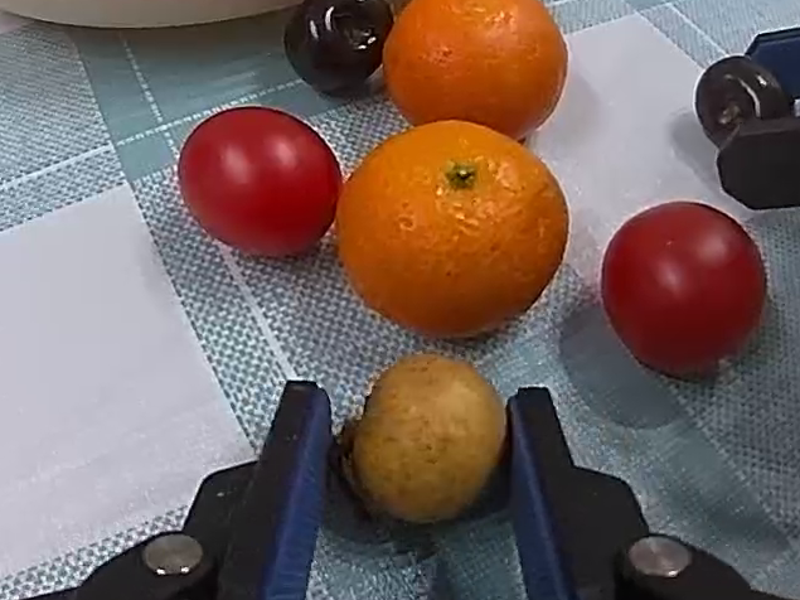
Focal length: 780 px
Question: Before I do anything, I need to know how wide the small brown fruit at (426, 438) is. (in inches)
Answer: Around 0.9 inches

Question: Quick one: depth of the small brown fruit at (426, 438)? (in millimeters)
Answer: Around 121 millimeters

